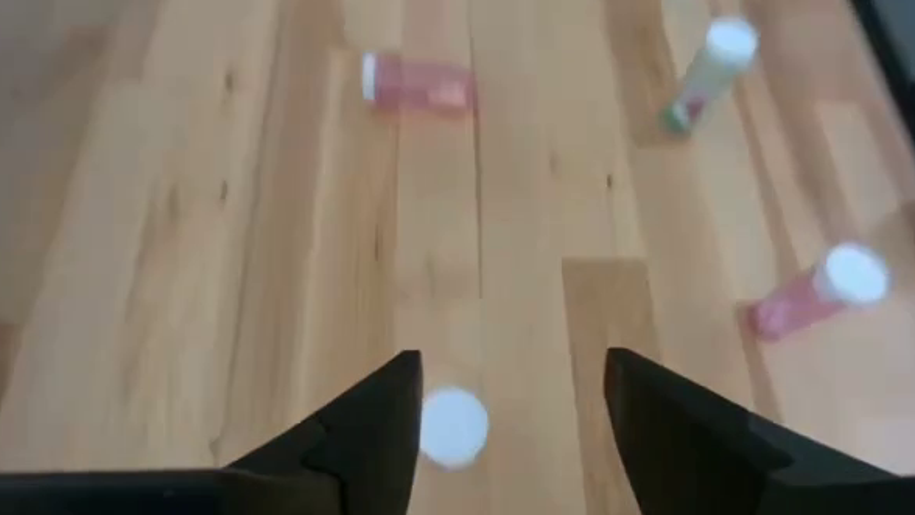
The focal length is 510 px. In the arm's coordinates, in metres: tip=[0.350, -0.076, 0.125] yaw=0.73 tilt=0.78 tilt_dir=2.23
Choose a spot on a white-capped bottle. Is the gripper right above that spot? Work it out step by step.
White-capped bottle: at (455, 423)
Where the gripper would land: (483, 425)
Gap right in the image: about -0.009 m
Gap up in the image: about 0.000 m
Image right, in the arm's axes = (cos(yaw), sin(yaw)) = (cos(0.73), sin(0.73)) = (0.745, 0.667)
Image up, in the arm's axes = (-sin(yaw), cos(yaw)) = (-0.667, 0.745)
Move = gap right * image right + gap up * image up = -0.009 * (0.745, 0.667) + 0.000 * (-0.667, 0.745) = (-0.007, -0.006) m
New position = tip + move = (0.350, -0.076) + (-0.007, -0.006) = (0.343, -0.082) m
Distance to move = sqrt((-0.007)^2 + (-0.006)^2) = 0.009 m
Lined up (within 0.02 m)? 0.009 < 0.02, so yes
